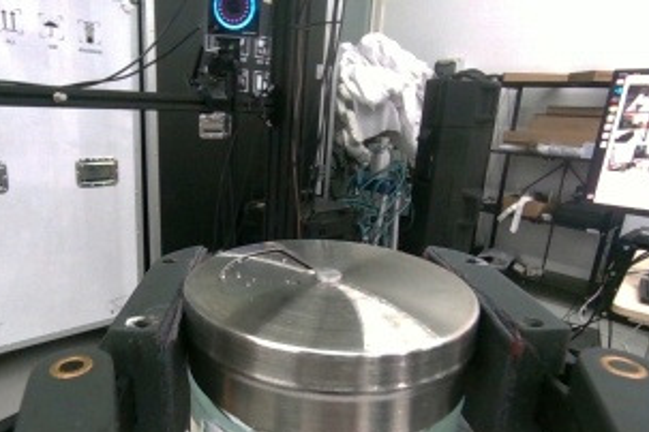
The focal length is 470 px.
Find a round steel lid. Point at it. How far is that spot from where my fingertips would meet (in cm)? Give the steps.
Where the fingertips would meet: pixel (308, 282), depth ~ 11.2 cm
Round steel lid: pixel (330, 324), depth ~ 7.1 cm
Forward = object depth - fingertip depth = 7.1 - 11.2 = -4.1 cm
Right of the fingertips ~ 0.0 cm
Down from the fingertips ~ 0.4 cm
Distance = sqrt(forward**2 + right**2 + down**2) = sqrt((-4.1)**2 + 0.0**2 + 0.4**2) = 4.1 cm
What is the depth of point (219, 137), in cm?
198.7
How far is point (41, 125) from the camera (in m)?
1.591
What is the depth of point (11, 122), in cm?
153.3
